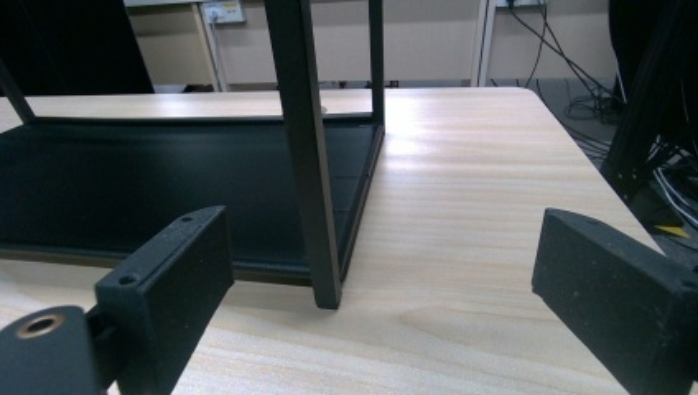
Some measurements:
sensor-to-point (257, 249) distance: 0.122 m.
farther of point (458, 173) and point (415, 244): Point (458, 173).
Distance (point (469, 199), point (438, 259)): 0.042 m.
